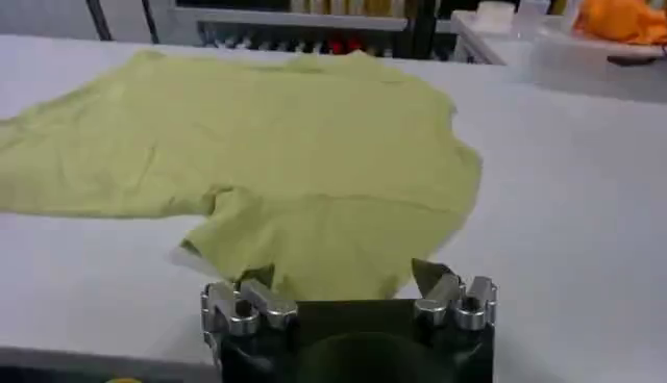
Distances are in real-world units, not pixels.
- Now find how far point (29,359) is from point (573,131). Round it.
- 57 cm.
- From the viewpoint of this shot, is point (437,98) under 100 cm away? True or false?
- True.
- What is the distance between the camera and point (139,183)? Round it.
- 32 cm.
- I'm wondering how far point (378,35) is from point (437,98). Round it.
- 108 cm.
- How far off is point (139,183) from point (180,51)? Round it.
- 43 cm.
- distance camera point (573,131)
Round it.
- 44 cm.
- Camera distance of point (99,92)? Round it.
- 48 cm.
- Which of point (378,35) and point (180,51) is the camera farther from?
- Point (378,35).
